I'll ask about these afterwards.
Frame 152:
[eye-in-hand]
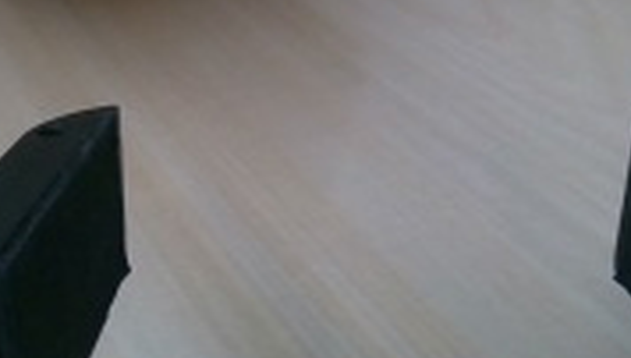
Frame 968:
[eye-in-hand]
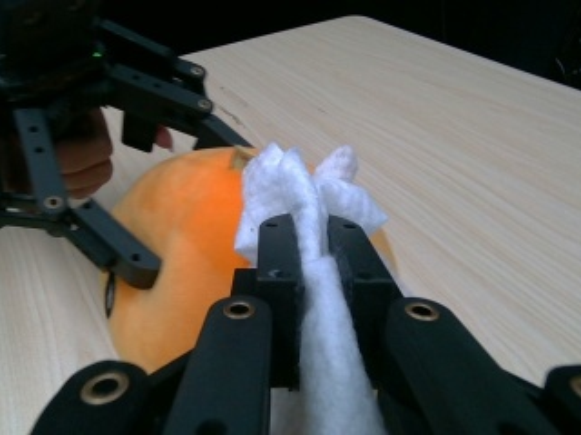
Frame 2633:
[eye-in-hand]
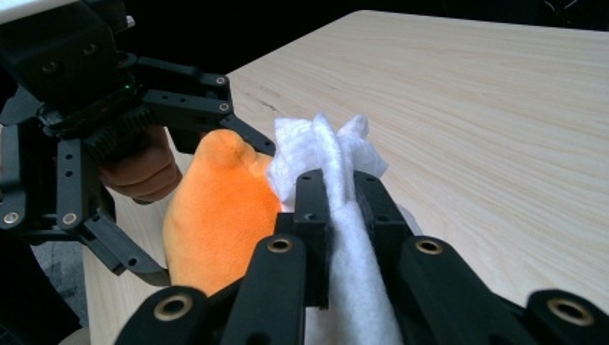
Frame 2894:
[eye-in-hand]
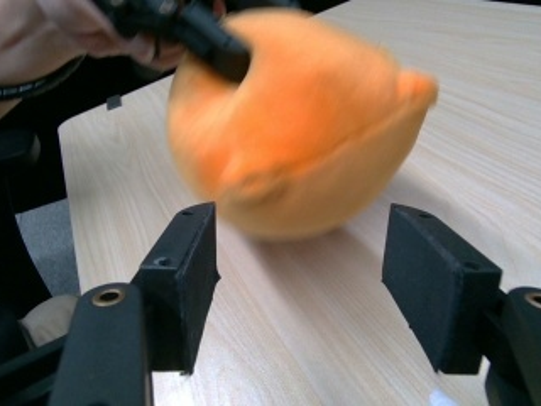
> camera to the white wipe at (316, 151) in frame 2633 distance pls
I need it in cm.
It's roughly 11.2 cm from the lens.
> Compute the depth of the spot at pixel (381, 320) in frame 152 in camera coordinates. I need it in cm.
That's 16.6 cm.
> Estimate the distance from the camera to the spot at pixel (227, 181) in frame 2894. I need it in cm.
It's about 15.5 cm away.
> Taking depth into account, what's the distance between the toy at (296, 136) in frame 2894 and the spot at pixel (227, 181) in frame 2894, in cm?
About 3.5 cm.
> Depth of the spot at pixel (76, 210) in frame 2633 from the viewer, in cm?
Roughly 13.3 cm from the viewpoint.
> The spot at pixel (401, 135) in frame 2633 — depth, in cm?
Close to 31.4 cm.
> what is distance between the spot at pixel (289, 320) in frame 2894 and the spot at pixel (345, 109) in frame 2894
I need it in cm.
The distance is about 12.4 cm.
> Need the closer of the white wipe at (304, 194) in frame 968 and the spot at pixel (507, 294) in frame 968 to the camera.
Going with the white wipe at (304, 194) in frame 968.
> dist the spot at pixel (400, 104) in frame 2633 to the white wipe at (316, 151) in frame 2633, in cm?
Best guess: 27.6 cm.
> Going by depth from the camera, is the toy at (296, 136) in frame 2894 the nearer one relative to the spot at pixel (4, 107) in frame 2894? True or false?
True.
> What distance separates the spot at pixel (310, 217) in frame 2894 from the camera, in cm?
16.4 cm, roughly.
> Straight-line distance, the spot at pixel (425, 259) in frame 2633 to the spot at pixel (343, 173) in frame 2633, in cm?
Looks like 4.0 cm.
